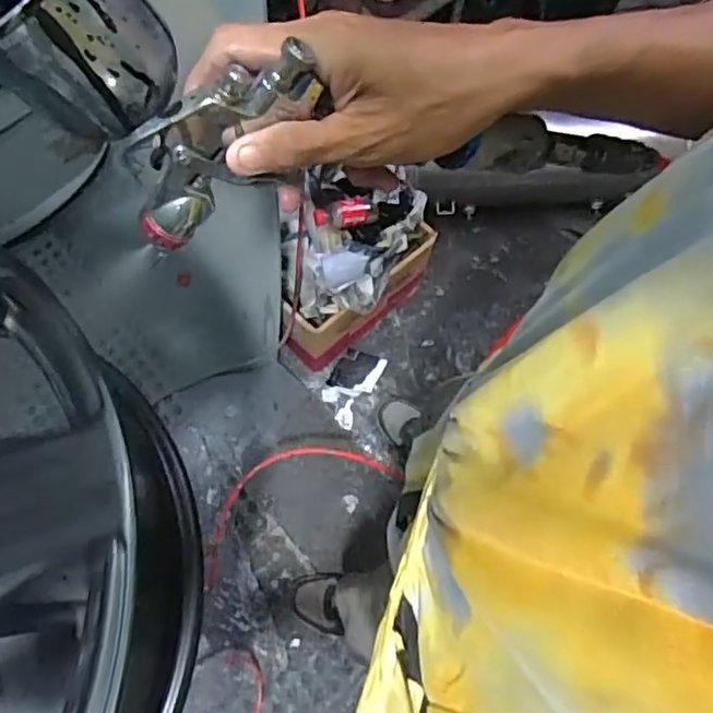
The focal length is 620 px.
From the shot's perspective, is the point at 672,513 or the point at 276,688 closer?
the point at 672,513

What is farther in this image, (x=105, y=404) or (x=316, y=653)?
(x=316, y=653)

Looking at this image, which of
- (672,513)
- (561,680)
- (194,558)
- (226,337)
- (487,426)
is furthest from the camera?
(226,337)

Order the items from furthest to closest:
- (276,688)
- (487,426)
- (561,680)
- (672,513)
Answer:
1. (276,688)
2. (487,426)
3. (561,680)
4. (672,513)

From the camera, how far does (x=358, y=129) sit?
10.66 inches

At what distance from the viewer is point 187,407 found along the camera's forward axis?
1.410 metres

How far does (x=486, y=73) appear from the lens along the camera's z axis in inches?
10.56

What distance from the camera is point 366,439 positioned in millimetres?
1446

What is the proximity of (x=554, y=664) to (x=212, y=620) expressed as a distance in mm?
1141

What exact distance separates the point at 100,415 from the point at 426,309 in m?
1.249

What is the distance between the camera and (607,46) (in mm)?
290

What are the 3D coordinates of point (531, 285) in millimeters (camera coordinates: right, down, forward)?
(436, -185, 1615)

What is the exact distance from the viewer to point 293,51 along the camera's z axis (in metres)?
0.244

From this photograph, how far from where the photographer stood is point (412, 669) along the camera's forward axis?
0.443 meters

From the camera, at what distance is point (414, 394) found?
1.471 metres

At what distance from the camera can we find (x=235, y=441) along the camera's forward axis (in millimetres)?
1386

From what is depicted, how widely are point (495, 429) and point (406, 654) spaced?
18.2 centimetres

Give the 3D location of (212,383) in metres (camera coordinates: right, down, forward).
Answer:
(-0.333, 0.061, 1.419)

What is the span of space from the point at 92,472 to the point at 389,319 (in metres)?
1.215

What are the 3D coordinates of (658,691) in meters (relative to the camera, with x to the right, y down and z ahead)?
(0.089, 0.098, 0.208)

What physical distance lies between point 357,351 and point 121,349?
0.557 metres

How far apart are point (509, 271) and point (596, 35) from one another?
1.380 metres
